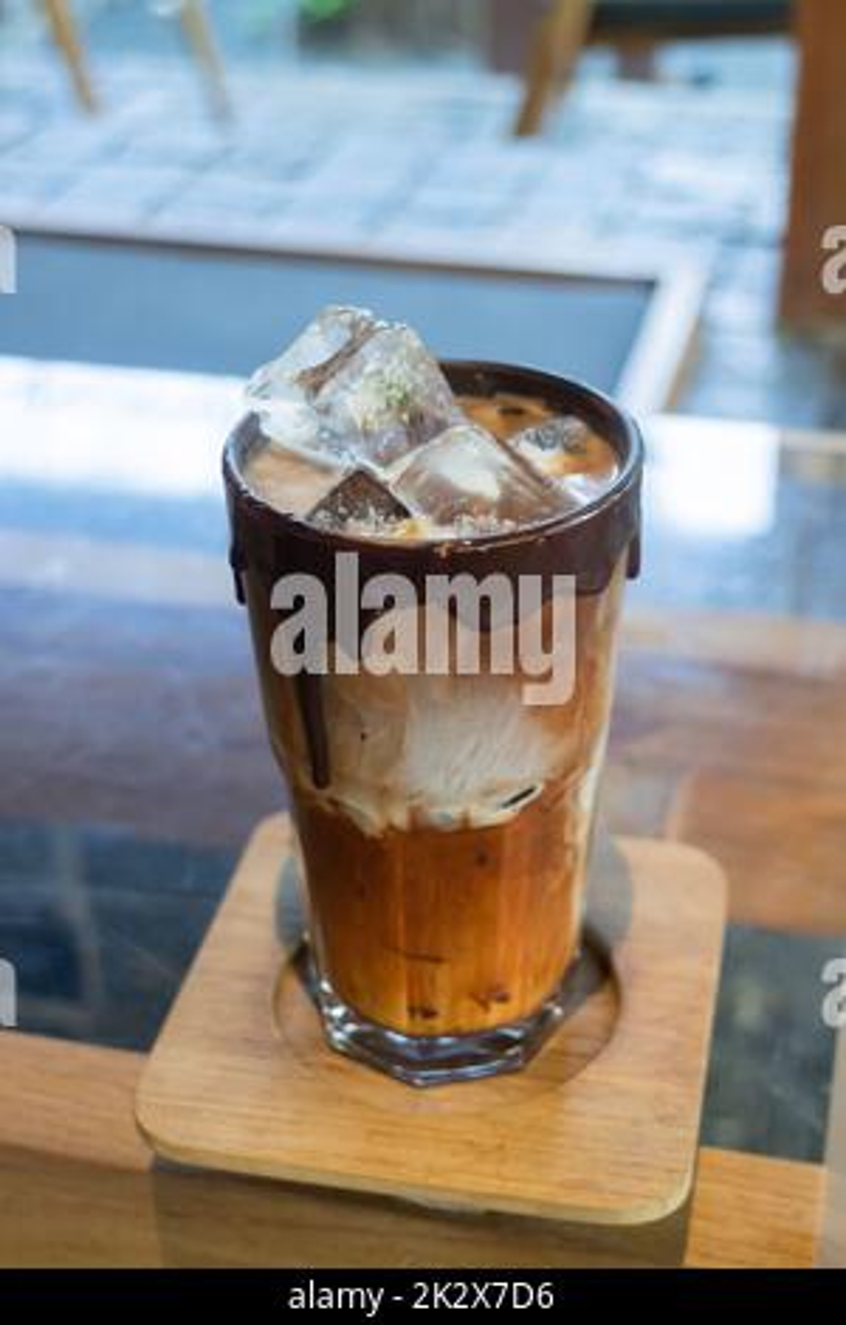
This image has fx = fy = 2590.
Is the wooden coaster small enough across to fit a 8.4 cm opening? Return a boolean. False
Hey, how wide's the layered coffee beverage? 7.1 cm.
How far from the layered coffee beverage at x=418, y=717 is the wooden coaster at x=483, y=1129? 10.0 cm.
What would the layered coffee beverage measure tip to tip? 15.5 cm.
